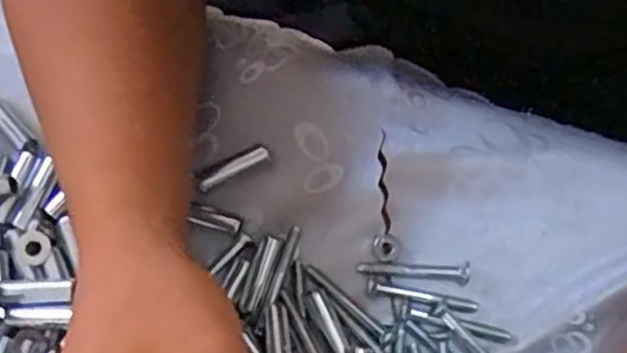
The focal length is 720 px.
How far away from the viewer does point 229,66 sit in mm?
395

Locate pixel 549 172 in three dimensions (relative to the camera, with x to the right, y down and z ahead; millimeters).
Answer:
(123, -2, 371)

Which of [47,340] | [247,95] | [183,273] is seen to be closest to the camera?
[183,273]

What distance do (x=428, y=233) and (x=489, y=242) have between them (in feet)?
0.105

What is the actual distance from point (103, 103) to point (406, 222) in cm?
15.8

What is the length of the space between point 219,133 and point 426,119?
4.36 inches

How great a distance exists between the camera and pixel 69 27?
1.051ft

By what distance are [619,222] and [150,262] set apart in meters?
0.237

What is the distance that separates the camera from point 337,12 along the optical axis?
1.865 feet

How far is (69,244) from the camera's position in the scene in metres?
0.370

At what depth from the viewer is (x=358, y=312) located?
35.2 cm

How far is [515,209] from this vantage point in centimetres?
36.8

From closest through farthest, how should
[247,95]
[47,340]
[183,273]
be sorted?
[183,273] → [47,340] → [247,95]

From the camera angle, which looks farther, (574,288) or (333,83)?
(333,83)

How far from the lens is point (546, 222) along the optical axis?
1.200 feet

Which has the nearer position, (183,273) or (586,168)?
(183,273)

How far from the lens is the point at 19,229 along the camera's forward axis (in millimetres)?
373

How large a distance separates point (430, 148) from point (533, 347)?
0.114m

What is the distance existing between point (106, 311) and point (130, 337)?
0.017 m

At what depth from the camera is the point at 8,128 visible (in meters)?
0.391

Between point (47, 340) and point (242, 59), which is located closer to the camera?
point (47, 340)

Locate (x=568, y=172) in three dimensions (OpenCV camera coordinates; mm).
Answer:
(133, -2, 370)

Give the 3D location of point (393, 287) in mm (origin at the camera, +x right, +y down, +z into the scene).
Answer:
(41, 56, 361)
